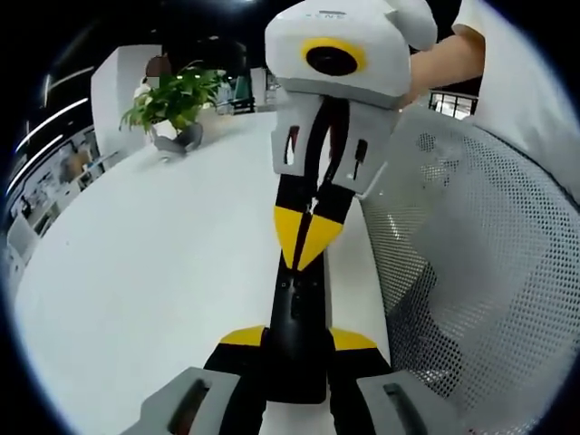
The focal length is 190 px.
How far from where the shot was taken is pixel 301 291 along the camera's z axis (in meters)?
0.132

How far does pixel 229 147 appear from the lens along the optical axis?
0.477 meters

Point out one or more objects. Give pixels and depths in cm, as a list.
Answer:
- potted green plant [173, 101]: 38.8 cm
- long black remote [294, 304]: 12.0 cm
- white table [163, 271]: 16.2 cm

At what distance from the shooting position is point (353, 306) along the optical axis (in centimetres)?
14.2

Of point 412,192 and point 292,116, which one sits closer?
point 292,116

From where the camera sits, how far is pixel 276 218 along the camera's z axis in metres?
0.132

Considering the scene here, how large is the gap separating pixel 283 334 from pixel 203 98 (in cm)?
67.5

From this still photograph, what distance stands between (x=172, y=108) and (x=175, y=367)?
0.657 metres

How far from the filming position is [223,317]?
133 millimetres

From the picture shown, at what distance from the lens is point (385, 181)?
0.744 ft

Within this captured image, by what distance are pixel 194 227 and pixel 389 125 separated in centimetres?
23.0

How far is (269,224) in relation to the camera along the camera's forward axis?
0.717 feet

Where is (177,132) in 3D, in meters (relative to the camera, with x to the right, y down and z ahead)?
(-0.410, -0.338, 0.478)

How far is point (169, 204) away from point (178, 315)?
0.207 meters

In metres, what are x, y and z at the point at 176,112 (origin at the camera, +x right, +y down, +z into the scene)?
(-0.392, -0.383, 0.422)

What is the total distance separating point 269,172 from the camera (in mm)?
328

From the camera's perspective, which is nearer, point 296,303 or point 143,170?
point 296,303

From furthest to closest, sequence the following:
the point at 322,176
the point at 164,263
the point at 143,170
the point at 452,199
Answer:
1. the point at 143,170
2. the point at 322,176
3. the point at 164,263
4. the point at 452,199
